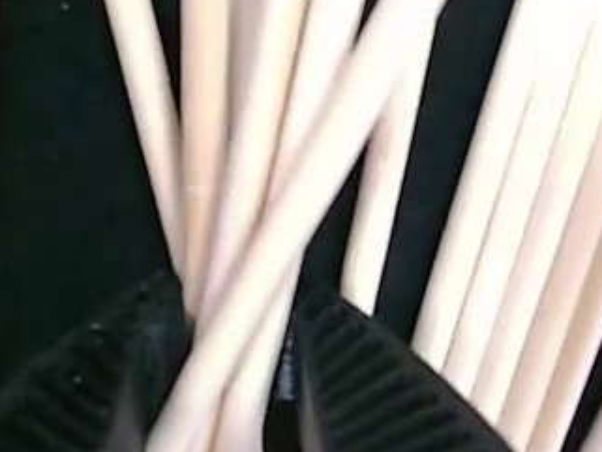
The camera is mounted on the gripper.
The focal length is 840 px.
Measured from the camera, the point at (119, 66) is 4.6 in away.
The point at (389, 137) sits 4.8 in from the camera.
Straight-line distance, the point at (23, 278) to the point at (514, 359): 3.0 in.
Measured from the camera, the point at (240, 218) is 4.7 in away.
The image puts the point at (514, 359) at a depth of 5.3 in.
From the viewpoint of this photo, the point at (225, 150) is 4.8 in away.
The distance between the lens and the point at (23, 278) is 5.0 in.
